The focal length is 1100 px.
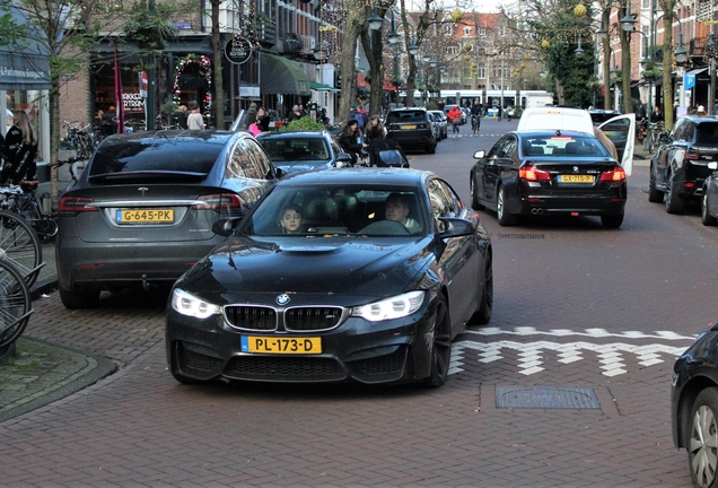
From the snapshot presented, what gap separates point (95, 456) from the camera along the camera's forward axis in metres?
5.80

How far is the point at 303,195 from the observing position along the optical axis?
830 cm

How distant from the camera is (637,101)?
67688 millimetres

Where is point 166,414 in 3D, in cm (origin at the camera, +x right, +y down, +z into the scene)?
(-117, 103, 669)

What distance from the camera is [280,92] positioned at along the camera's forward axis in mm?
50781

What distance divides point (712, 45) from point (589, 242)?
3492 centimetres

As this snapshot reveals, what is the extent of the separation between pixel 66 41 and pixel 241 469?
10.6 meters

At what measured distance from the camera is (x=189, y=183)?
9.89m

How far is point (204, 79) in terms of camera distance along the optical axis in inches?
1693

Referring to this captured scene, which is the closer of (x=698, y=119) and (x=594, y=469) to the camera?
(x=594, y=469)

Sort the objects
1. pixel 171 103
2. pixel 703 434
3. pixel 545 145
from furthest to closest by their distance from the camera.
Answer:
1. pixel 171 103
2. pixel 545 145
3. pixel 703 434

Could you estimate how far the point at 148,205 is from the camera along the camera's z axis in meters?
9.73

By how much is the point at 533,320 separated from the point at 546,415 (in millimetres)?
3382

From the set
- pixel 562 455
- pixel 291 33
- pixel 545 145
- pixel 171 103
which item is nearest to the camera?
pixel 562 455

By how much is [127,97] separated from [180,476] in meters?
36.0

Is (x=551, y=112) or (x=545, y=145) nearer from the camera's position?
(x=545, y=145)

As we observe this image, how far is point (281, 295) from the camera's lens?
669 centimetres

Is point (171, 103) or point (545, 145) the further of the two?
point (171, 103)

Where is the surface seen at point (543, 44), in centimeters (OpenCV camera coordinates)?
(854, -922, 5100)

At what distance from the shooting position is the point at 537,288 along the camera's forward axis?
464 inches

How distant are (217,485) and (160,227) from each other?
15.7ft

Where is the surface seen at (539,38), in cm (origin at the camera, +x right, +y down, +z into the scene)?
(955, -1087, 5844)

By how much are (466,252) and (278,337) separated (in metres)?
2.47
